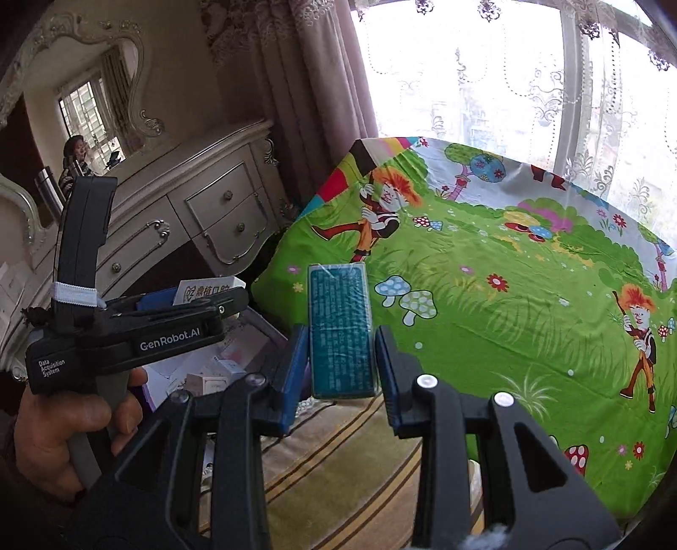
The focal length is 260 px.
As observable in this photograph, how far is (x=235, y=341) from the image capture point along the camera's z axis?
1.482 feet

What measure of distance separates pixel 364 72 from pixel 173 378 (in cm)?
90.8

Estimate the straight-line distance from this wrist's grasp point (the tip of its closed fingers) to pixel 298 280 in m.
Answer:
0.28

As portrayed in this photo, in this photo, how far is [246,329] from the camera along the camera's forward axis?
46.7cm

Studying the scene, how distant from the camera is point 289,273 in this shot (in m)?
0.41

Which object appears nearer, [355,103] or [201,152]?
[201,152]

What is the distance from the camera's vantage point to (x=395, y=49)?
1.827ft

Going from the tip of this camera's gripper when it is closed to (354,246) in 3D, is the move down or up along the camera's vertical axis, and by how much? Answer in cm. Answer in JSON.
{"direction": "up", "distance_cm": 6.6}

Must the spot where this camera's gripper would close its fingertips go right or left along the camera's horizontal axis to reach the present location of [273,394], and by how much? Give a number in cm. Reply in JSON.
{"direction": "left", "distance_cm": 2.3}

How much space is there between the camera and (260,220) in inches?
31.39

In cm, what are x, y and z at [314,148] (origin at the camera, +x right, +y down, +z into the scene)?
(-8.3, -33.1, 70.4)

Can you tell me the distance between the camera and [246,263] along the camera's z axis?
0.79 meters

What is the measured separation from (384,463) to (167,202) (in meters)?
0.68

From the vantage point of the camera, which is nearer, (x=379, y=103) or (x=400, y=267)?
(x=400, y=267)

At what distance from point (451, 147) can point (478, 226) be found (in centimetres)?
29.9

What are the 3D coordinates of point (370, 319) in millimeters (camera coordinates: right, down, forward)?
(13, 27, 121)

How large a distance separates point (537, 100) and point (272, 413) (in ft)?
2.56

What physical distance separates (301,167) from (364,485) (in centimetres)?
78.1

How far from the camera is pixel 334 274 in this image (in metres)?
0.14

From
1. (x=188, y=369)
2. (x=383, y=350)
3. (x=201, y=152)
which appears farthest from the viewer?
(x=201, y=152)

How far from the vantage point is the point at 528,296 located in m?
0.33

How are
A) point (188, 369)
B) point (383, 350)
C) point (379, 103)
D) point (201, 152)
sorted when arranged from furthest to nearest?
point (379, 103) > point (201, 152) > point (188, 369) > point (383, 350)

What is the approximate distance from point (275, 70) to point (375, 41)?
1.017 feet

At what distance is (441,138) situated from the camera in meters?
0.67

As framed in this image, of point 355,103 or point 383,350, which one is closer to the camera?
point 383,350

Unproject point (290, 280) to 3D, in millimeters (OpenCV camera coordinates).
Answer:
(-82, 28, 401)

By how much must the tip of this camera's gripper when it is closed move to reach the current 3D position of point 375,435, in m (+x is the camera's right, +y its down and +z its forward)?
(0.028, 0.121, 0.069)
